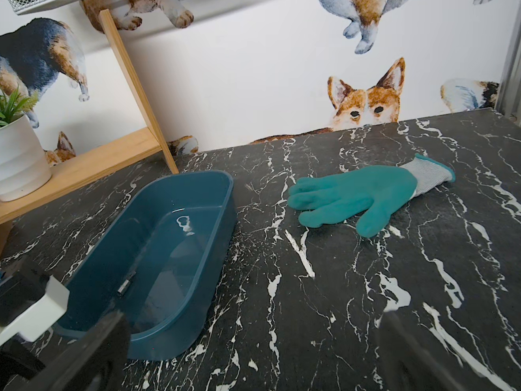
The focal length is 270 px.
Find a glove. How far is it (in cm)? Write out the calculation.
Location: (374, 188)
Edge pixels: (299, 214), (433, 187)
Size in the image = √((433 - 299)² + (214 - 187)²) = 137 px
Physical size ≈ 18.7 cm
Distance from the camera = focal length × physical size / size in the image = 270 × 18.7 / 137 = 36.9 cm
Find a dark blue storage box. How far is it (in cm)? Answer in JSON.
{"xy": [161, 248], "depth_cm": 40.4}
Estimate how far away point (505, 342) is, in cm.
21.7
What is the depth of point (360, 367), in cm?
22.9
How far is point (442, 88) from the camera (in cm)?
52.4
